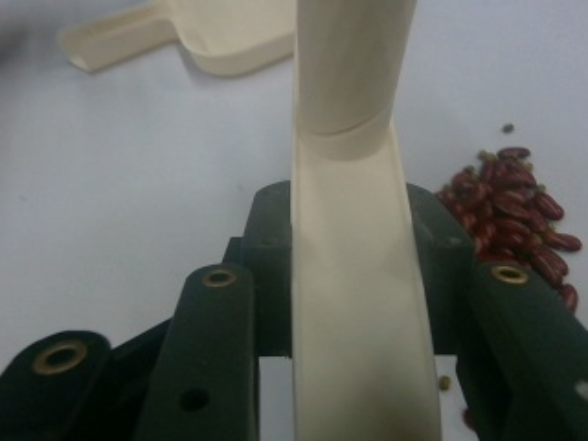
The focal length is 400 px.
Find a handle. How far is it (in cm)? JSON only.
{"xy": [355, 276], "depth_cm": 8.0}
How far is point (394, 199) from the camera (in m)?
0.090
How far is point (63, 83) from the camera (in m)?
0.289
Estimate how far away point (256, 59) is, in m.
0.257
